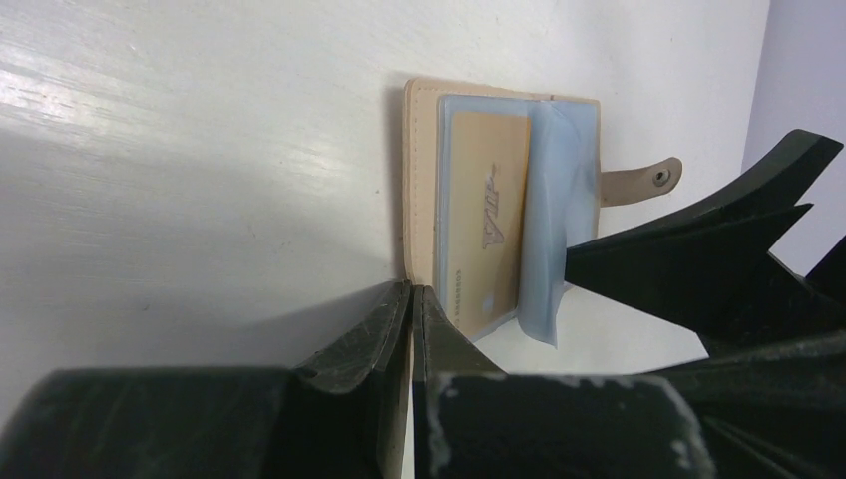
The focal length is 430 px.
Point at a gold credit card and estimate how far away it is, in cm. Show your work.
Position in the image: (489, 149)
Endpoints: (475, 334), (491, 114)
Apparent span = sqrt((491 - 475)^2 + (334 - 114)^2) = 221 px
True span ≈ 9.0 cm
Distance = focal length * true span / apparent span = 430 * 9.0 / 221 = 17.5 cm
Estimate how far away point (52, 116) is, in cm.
8.3
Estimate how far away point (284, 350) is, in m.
0.126
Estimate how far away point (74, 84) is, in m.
0.085
